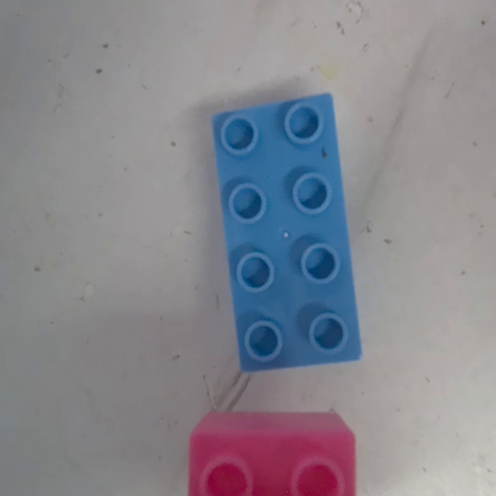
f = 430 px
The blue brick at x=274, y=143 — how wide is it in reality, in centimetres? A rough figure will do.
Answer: It measures about 3 cm.
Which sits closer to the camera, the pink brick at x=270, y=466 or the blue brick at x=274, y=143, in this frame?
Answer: The pink brick is nearer.
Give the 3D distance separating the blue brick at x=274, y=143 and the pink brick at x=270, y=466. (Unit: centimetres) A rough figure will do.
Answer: It's about 7 cm.
